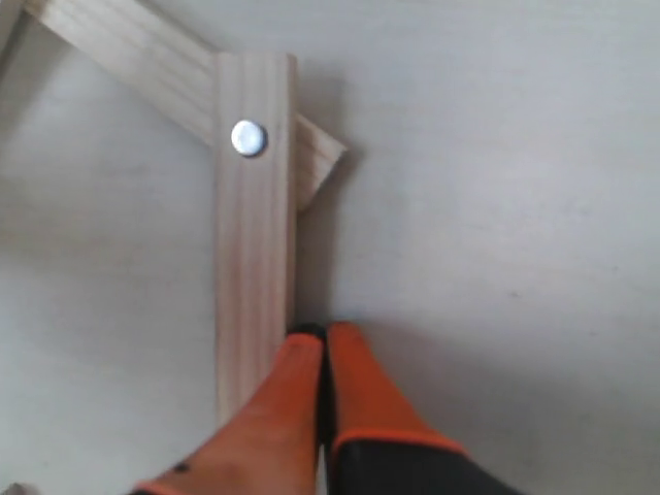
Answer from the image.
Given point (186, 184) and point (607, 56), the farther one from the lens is point (186, 184).
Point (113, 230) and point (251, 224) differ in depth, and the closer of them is point (251, 224).
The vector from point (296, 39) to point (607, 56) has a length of 6.8 centimetres.
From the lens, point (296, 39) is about 12.0 centimetres away.
